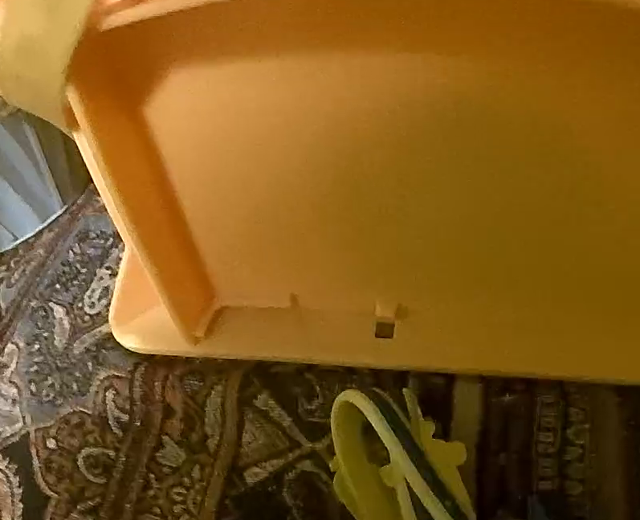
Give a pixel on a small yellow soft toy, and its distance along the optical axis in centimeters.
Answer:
[402,495], 10.2 centimeters

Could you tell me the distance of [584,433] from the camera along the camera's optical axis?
0.120 meters

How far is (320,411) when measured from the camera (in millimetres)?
142

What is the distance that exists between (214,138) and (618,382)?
0.419 ft

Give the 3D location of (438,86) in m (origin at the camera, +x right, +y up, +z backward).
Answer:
(0.022, 0.035, -0.091)

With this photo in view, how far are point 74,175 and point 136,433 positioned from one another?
0.615ft

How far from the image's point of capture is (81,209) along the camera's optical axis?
0.859 feet

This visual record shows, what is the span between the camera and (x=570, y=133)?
0.294 ft

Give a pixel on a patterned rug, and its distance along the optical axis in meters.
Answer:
(9, 471), 0.145 meters

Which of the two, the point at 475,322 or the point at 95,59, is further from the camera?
the point at 475,322

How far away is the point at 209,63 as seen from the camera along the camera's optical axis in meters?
0.097

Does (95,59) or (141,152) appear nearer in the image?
(95,59)

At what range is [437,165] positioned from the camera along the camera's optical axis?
10.5 cm

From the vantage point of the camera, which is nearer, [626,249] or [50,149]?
[626,249]

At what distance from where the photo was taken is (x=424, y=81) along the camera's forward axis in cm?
9.1

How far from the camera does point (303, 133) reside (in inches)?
4.20

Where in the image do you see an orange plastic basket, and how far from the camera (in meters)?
[531,149], 0.095 meters

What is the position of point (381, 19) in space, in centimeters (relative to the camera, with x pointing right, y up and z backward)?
(0.9, 4.4, -8.2)

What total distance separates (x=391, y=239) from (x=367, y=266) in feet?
0.043

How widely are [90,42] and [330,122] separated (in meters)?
0.055
